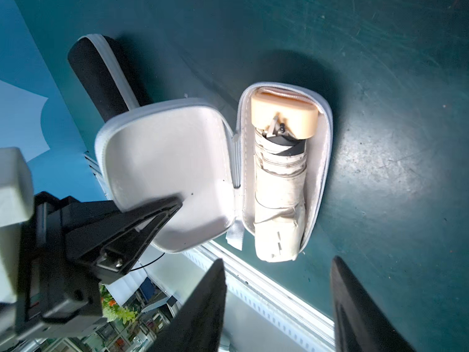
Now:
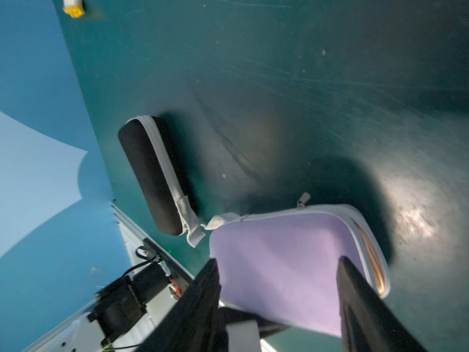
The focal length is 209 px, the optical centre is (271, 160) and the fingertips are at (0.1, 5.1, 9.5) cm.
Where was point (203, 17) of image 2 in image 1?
out of view
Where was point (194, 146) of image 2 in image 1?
[154, 67]
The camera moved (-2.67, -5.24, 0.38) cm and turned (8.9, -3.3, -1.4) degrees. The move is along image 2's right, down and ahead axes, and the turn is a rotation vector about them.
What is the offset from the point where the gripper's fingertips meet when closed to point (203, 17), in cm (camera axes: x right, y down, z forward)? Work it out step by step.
Same point in image 1: out of view, so can't triangulate
Depth by eye ≈ 20.2 cm
Right of the camera ≈ -6.6 cm
Down from the camera ≈ -12.8 cm
Offset = (right, down, depth) − fingertips = (-6.6, -12.8, 20.2) − (0.1, 5.1, 9.5) = (-6.7, -17.9, 10.7) cm
If I closed now, would that point be between the fingertips? no
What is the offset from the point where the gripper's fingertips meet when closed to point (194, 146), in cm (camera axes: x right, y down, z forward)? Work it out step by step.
Same point in image 1: (154, 67)
Lens distortion: small, but non-square pixels can throw off triangulation
Depth by eye ≈ 27.7 cm
Right of the camera ≈ -10.2 cm
Down from the camera ≈ -1.6 cm
Offset = (right, down, depth) − fingertips = (-10.2, -1.6, 27.7) − (0.1, 5.1, 9.5) = (-10.3, -6.7, 18.2) cm
If I closed now, would that point be between the fingertips? no
